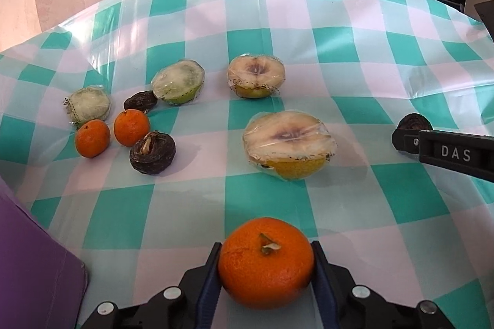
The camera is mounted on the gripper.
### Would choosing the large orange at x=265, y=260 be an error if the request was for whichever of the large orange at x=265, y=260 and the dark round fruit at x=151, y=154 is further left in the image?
yes

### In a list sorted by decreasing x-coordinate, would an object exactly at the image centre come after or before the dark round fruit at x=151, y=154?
before

